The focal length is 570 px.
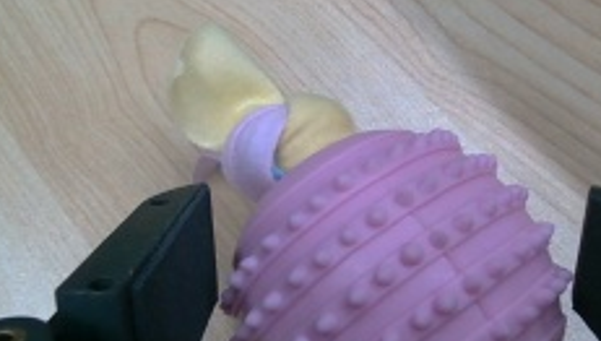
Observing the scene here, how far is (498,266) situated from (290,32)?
113 millimetres

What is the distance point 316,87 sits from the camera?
6.07 inches

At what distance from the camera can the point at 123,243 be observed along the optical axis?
0.08 meters

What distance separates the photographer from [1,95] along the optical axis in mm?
161

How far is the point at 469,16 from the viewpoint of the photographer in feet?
0.53

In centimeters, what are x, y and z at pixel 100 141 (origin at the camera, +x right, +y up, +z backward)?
(-5.1, 0.7, -15.2)

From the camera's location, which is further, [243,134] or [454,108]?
[454,108]

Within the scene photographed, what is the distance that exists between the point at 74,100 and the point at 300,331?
11.4cm

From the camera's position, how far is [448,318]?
2.53 inches

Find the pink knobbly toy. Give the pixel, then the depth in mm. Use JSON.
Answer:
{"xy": [399, 292], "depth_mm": 66}

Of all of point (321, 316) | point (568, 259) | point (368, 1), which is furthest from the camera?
point (368, 1)

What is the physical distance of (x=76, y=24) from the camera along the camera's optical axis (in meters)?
0.17

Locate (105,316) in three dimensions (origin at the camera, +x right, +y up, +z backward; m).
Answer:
(-0.022, -0.017, -0.066)

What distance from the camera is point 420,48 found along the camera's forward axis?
0.516ft

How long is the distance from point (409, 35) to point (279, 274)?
0.11 meters

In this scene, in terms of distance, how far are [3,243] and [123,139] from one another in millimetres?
37

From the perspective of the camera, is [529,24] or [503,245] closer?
[503,245]

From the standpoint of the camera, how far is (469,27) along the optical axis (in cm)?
15.9
